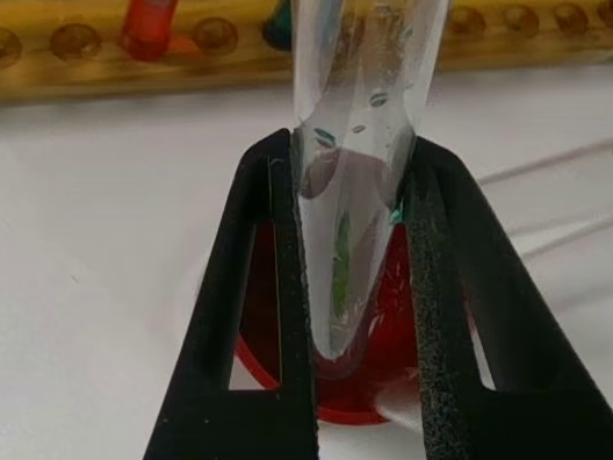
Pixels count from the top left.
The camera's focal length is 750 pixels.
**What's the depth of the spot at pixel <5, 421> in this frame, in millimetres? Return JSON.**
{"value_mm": 271}

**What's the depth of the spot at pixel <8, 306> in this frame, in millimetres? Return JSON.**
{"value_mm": 282}

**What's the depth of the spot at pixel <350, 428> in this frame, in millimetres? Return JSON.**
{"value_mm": 304}

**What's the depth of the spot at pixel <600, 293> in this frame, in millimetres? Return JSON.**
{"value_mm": 349}

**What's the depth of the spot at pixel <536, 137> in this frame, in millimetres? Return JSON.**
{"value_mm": 363}

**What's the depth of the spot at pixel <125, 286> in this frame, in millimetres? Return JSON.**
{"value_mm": 295}

